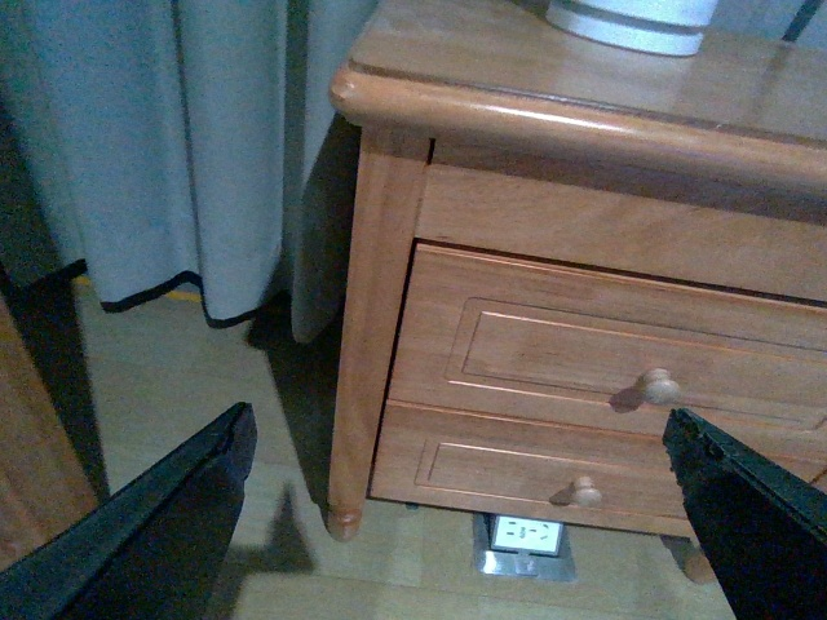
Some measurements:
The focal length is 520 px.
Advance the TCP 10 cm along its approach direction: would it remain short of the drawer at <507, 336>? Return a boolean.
true
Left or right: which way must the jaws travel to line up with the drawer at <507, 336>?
Relative to the end effector, the drawer at <507, 336> falls on the right.
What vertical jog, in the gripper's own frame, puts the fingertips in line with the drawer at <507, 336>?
The TCP, moving up or down in the gripper's own frame to center on the drawer at <507, 336>, needs to go 12.0 cm down.
